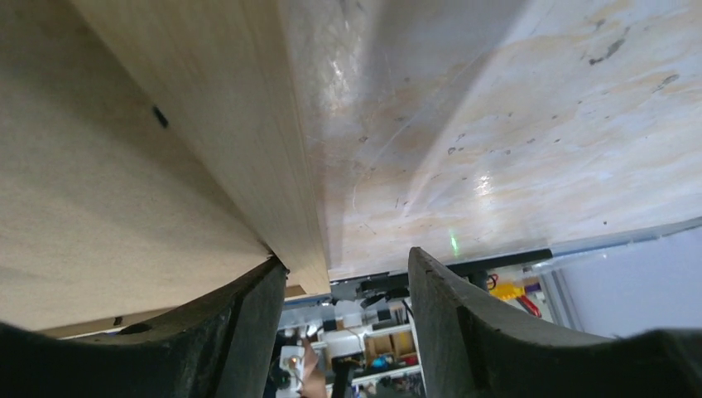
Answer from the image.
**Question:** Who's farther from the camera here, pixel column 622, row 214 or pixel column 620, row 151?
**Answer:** Pixel column 622, row 214

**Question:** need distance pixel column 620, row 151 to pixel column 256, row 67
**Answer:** About 12.6 centimetres

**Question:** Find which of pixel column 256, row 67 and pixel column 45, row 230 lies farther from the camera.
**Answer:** Pixel column 45, row 230

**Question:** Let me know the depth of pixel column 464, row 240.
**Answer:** About 23.7 centimetres

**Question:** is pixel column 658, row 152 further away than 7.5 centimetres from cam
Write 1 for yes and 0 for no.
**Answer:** 1

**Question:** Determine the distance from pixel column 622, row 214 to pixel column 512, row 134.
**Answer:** About 23.3 centimetres

